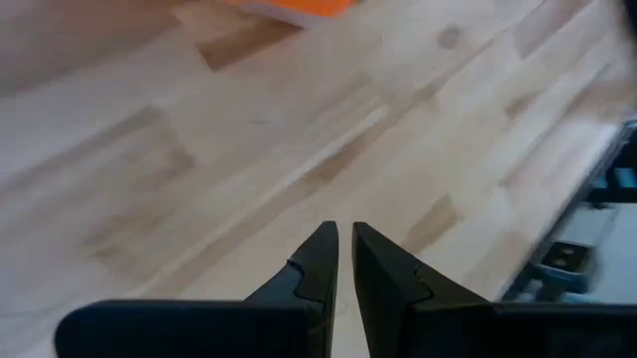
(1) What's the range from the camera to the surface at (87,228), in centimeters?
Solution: 17 cm
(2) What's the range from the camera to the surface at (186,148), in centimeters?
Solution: 20 cm
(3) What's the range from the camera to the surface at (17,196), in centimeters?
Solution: 16 cm
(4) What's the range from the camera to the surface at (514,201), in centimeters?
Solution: 35 cm
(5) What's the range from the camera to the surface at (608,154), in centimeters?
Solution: 46 cm
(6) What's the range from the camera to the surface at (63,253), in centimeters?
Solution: 17 cm
